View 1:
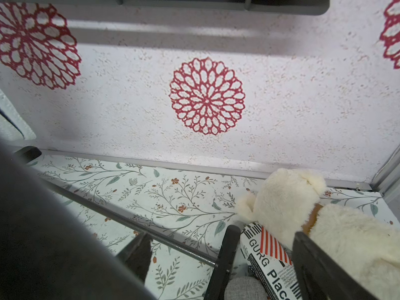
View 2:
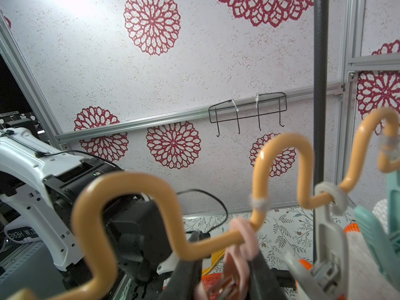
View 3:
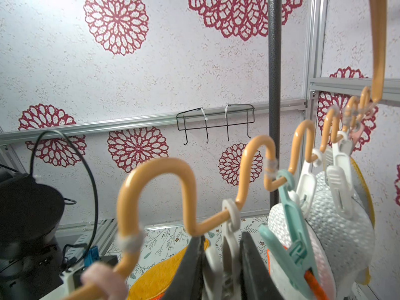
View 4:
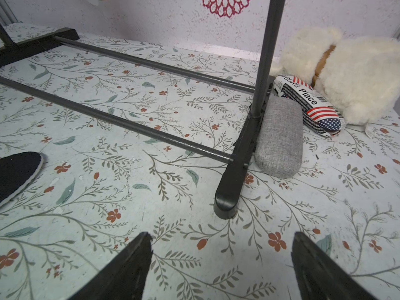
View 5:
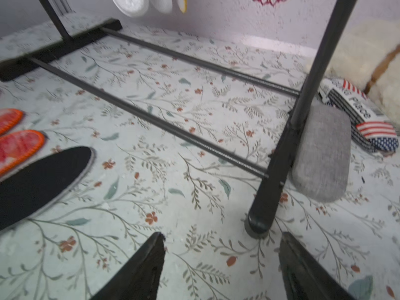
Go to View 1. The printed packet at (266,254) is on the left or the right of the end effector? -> right
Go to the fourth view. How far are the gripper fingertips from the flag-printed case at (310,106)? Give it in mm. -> 276
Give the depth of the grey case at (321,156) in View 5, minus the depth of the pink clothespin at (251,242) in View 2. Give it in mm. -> 137
